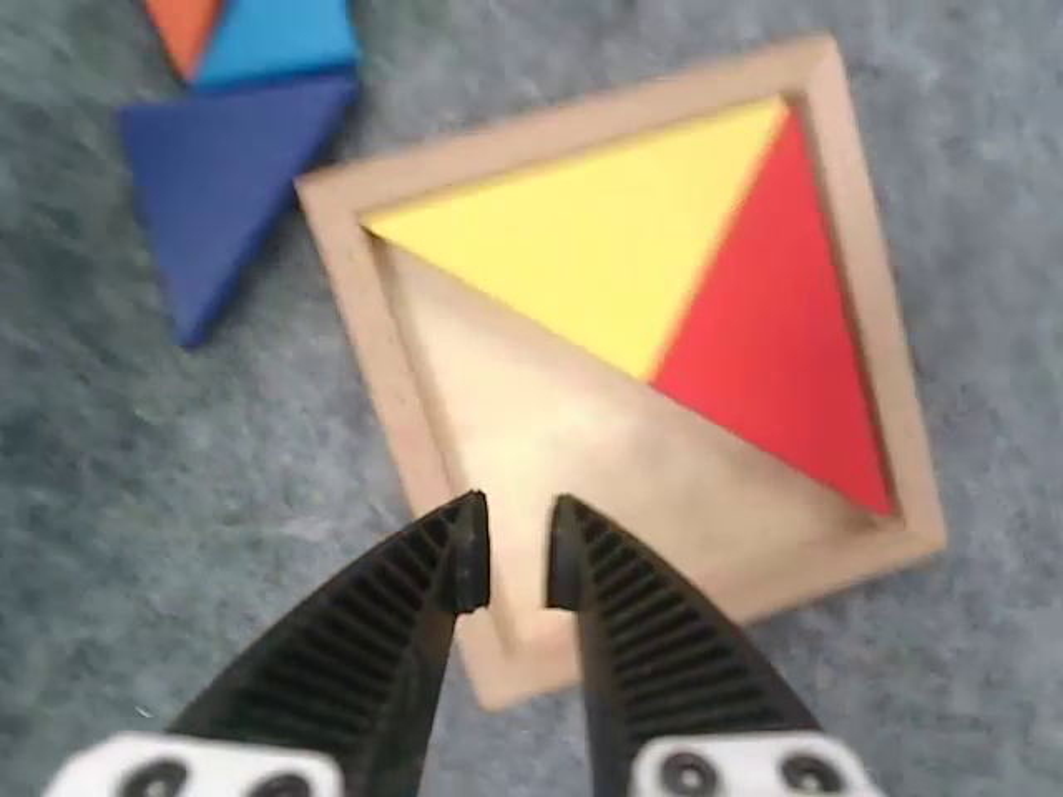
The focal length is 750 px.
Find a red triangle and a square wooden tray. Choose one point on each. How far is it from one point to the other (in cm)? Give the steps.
Red triangle: pixel (773, 332), depth ≈ 17.1 cm
Square wooden tray: pixel (565, 133), depth ≈ 15.9 cm
Gap across the image ≈ 6.3 cm
Depth gap = 17.1 - 15.9 = 1.2 cm
Distance = √(gap across the image² + depth gap²) = √(6.3² + 1.2²) = 6.4 cm
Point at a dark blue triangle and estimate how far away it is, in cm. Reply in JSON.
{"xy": [225, 183], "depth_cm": 15.0}
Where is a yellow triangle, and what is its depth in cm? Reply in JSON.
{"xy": [615, 233], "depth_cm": 16.2}
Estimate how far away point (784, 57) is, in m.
0.17
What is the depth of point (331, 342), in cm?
16.6
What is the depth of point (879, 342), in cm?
17.5
